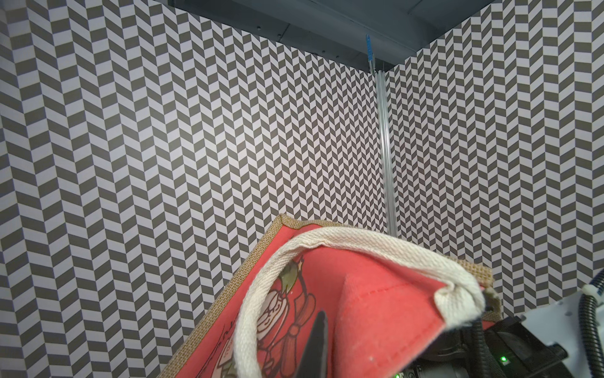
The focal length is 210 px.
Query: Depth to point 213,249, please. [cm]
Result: 53.5 centimetres
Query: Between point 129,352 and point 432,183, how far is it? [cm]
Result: 91.7 centimetres
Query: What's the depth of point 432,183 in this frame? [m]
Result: 0.734 metres
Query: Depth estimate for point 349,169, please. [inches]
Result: 30.9 inches
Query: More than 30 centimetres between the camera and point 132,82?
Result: yes
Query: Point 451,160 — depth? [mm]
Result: 679 millimetres
